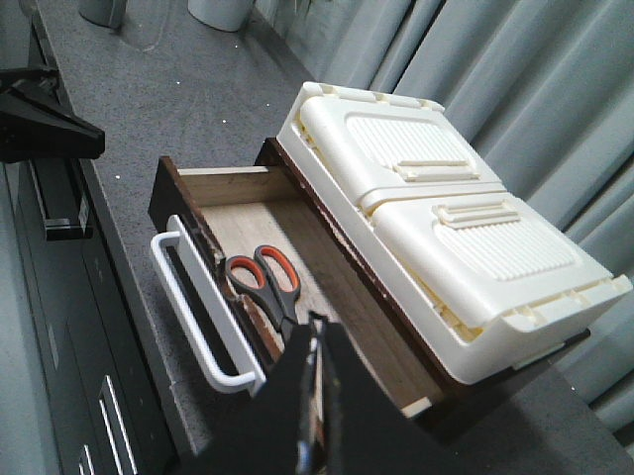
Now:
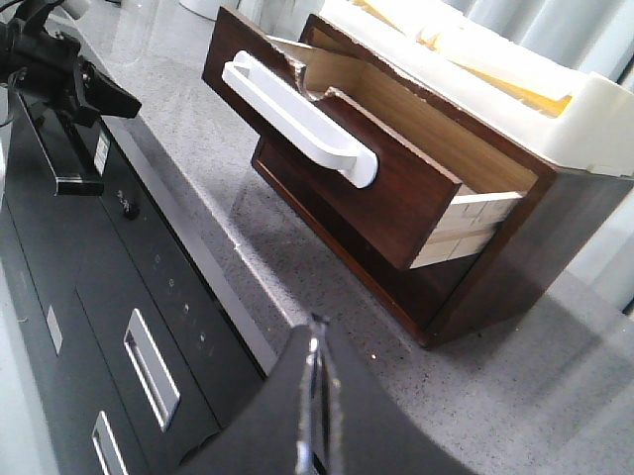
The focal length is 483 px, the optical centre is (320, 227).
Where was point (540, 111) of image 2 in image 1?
[454, 329]
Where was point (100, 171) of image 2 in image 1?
[82, 229]
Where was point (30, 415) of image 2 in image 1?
[37, 410]
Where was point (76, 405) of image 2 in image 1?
[69, 423]
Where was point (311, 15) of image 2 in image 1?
[267, 139]
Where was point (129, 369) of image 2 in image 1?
[102, 426]
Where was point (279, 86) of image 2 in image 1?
[202, 271]
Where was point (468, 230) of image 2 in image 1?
hidden
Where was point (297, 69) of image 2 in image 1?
[217, 260]
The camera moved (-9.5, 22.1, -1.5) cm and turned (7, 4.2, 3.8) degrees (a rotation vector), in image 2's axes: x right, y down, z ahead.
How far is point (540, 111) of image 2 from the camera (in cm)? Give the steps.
Same point in image 1: (454, 329)
Lens distortion: small
Corrected for the turn = (454, 329) rotated by (-7, -4.2, -3.8) degrees = (429, 382)
Parallax in y = 382 − 111 = 271 px
Pixels from centre = 382 − 227 = 155 px
Depth = (focal length × move down − pixels from centre × move ahead) ÷ parallax = (483 × 22.1 − 155 × (-1.5)) ÷ 271 = (10674.3 − (-232.5)) ÷ 271 = 10906.8 ÷ 271 = 40.2 cm
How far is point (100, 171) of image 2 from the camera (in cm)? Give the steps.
Same point in image 1: (82, 229)
Lens distortion: small
Corrected for the turn = (82, 229) rotated by (-7, -4.2, -3.8) degrees = (36, 307)
Parallax in y = 307 − 171 = 136 px
Pixels from centre = 307 − 227 = 80 px
Depth = (focal length × move down − pixels from centre × move ahead) ÷ parallax = (483 × 22.1 − 80 × (-1.5)) ÷ 136 = (10674.3 − (-120)) ÷ 136 = 10794.3 ÷ 136 = 79.4 cm
